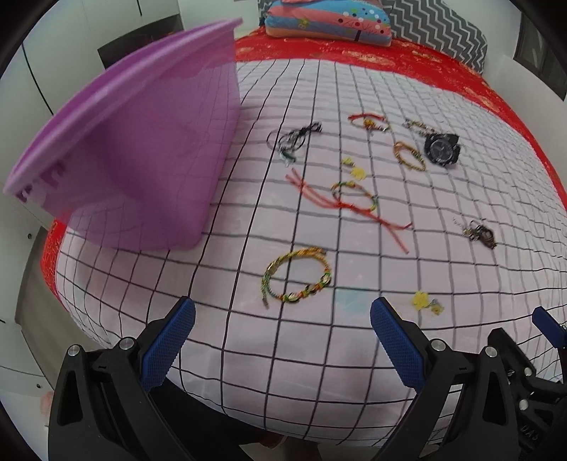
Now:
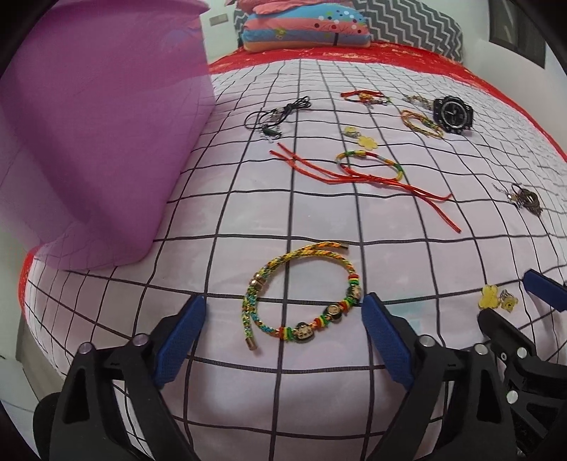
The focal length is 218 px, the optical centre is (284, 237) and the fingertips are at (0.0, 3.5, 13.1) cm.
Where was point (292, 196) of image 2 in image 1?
[298, 215]
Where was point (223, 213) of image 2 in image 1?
[252, 221]
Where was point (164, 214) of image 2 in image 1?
[208, 214]
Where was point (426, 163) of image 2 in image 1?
[399, 196]
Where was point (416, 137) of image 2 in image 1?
[400, 170]
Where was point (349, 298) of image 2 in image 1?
[322, 282]
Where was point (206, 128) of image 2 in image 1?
[235, 137]
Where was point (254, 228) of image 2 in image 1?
[272, 234]
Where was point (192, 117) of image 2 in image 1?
[223, 125]
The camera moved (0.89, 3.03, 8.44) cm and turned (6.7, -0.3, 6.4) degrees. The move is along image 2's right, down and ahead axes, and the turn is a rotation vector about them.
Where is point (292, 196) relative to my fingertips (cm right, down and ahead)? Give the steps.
In image 1: (298, 215)
Lens distortion: small
Corrected for the turn = (298, 215) rotated by (-6.7, 0.3, -6.4) degrees = (298, 239)
Parallax in y = 239 − 196 = 43 px
Pixels from centre = 239 − 237 = 2 px
Depth = (focal length × move down − pixels from centre × move ahead) ÷ parallax = (218 × 3.03 − 2 × 8.44) ÷ 43 = (660.54 − 16.88) ÷ 43 = 643.66 ÷ 43 = 15.0 cm
Right of the camera = (x − centre x) × depth ÷ focal length = (292 − 284) × 15.0 ÷ 218 = 0.6 cm
Down from the camera = (y − centre y) × depth ÷ focal length = (196 − 237) × 15.0 ÷ 218 = -2.8 cm
From the fingertips = (right, down, depth) − fingertips = (0.6, -2.8, 15.0) − (0.0, 3.5, 13.1) = (0.6, -6.3, 1.9) cm
Between the fingers? no
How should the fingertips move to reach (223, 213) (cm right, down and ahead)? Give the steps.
In image 1: (252, 221)
Lens distortion: small
Corrected for the turn = (252, 221) rotated by (-6.7, 0.3, -6.4) degrees = (253, 250)
Parallax in y = 250 − 213 = 37 px
Pixels from centre = 250 − 237 = 13 px
Depth = (focal length × move down − pixels from centre × move ahead) ÷ parallax = (218 × 3.03 − 13 × 8.44) ÷ 37 = (660.54 − 109.72) ÷ 37 = 550.82 ÷ 37 = 14.9 cm
Right of the camera = (x − centre x) × depth ÷ focal length = (223 − 284) × 14.9 ÷ 218 = -4.2 cm
Down from the camera = (y − centre y) × depth ÷ focal length = (213 − 237) × 14.9 ÷ 218 = -1.6 cm
From the fingertips = (right, down, depth) − fingertips = (-4.2, -1.6, 14.9) − (0.0, 3.5, 13.1) = (-4.2, -5.1, 1.8) cm
Between the fingers? no
